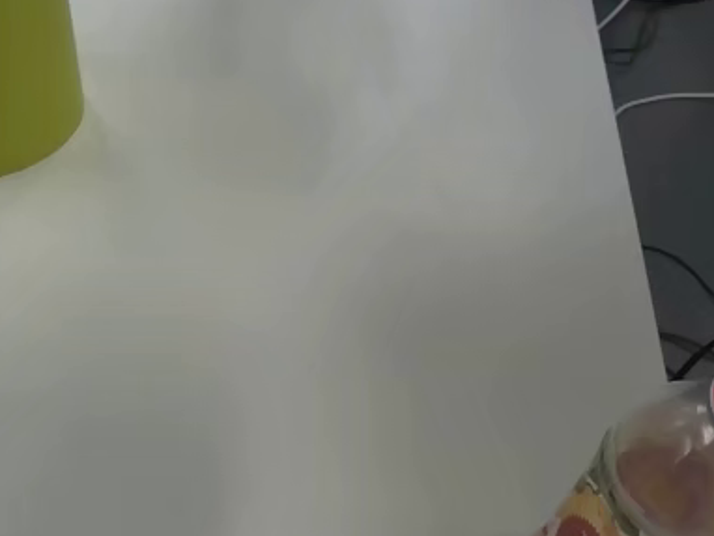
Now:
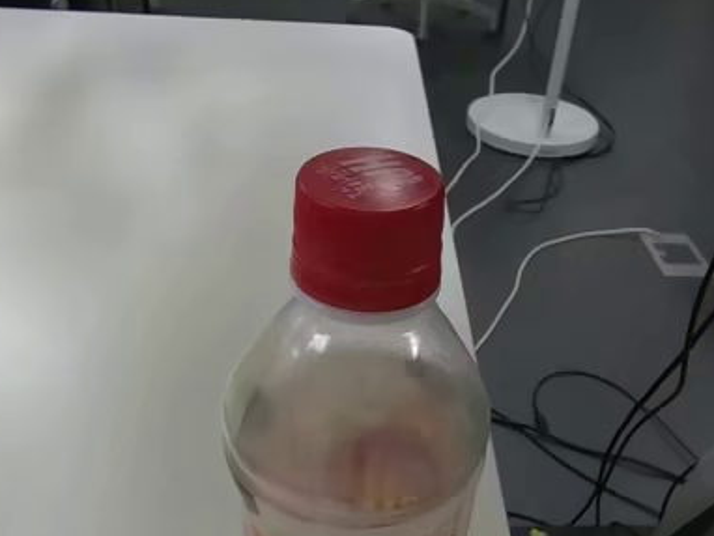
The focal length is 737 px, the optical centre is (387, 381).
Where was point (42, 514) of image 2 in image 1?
[319, 436]
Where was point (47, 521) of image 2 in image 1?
[326, 443]
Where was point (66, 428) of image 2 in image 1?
[321, 357]
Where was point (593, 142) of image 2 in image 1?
out of view
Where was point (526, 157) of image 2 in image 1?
out of view
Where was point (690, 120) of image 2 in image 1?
out of view
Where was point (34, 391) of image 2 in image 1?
[286, 317]
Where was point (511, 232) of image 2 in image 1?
hidden
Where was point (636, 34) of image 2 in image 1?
out of view
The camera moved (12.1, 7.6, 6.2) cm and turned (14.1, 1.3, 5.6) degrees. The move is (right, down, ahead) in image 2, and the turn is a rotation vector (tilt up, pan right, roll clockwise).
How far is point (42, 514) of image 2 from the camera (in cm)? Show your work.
Same point in image 1: (319, 436)
Lens distortion: small
Corrected for the turn = (319, 436) rotated by (-14.1, -1.3, -5.6) degrees = (313, 634)
Shift in x = 313 - 42 = 271 px
Pixels from centre = 313 - 387 = -74 px
Depth = (focal length · move right - pixels from centre · move ahead) / shift = (737 · 12.1 - (-74) · 6.2) / 271 = (8917.7 - (-458.8)) / 271 = 9376.5 / 271 = 34.6 cm
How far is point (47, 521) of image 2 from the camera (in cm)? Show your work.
Same point in image 1: (326, 443)
Lens distortion: small
Corrected for the turn = (326, 443) rotated by (-14.1, -1.3, -5.6) degrees = (321, 641)
Shift in x = 321 - 47 = 274 px
Pixels from centre = 321 - 387 = -66 px
Depth = (focal length · move right - pixels from centre · move ahead) / shift = (737 · 12.1 - (-66) · 6.2) / 274 = (8917.7 - (-409.2)) / 274 = 9326.9 / 274 = 34.0 cm
